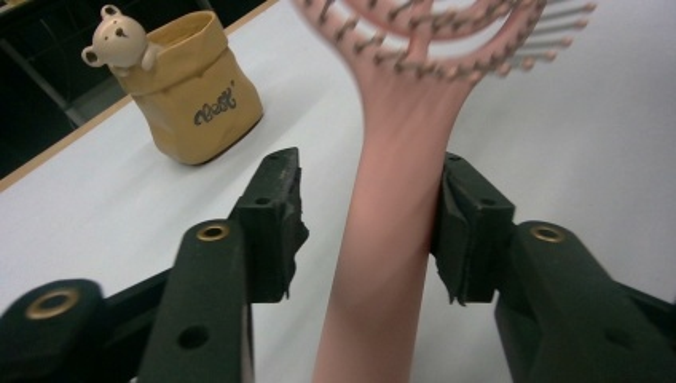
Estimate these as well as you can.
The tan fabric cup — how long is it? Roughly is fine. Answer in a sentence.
The longest visible dimension of the tan fabric cup is 10 cm.

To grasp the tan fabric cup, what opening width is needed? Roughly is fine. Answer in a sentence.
The width of the tan fabric cup is 7 cm.

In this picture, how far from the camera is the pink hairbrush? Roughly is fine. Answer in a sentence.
Looking through the camera, the pink hairbrush is about 8 cm away.

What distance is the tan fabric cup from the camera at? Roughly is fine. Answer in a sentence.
The distance between the lens and the tan fabric cup is 22 cm.

